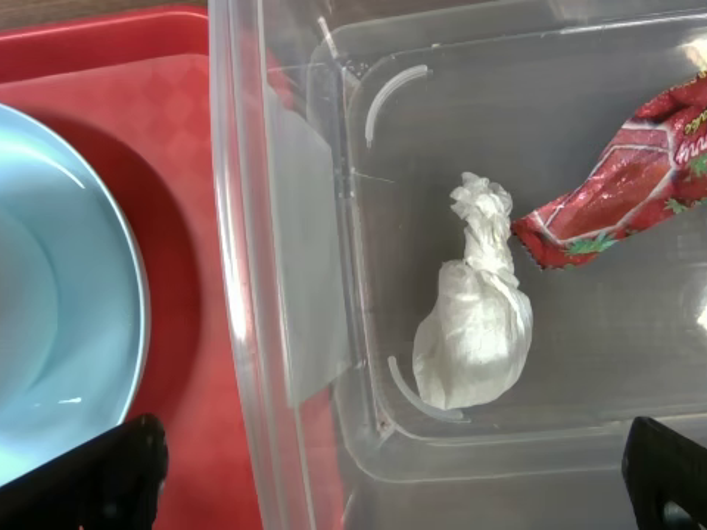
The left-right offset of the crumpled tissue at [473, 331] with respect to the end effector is 2.6 centimetres right.
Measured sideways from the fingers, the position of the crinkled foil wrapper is 10.9 centimetres right.
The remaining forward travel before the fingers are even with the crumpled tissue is 6.6 centimetres.
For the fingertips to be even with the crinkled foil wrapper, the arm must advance 11.4 centimetres.
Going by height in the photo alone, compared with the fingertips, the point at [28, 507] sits lower.
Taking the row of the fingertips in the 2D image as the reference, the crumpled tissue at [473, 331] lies above it.
